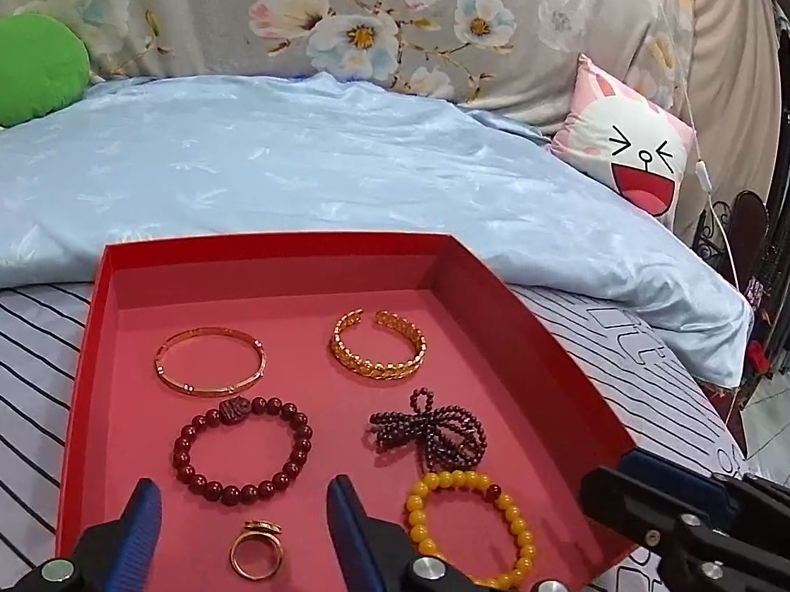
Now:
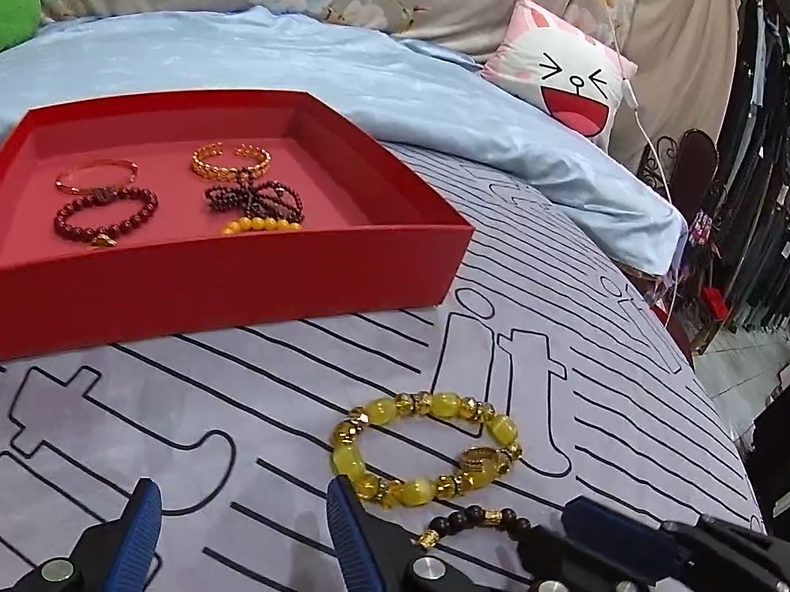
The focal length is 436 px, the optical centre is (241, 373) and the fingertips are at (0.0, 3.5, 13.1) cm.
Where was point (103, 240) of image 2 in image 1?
[264, 523]
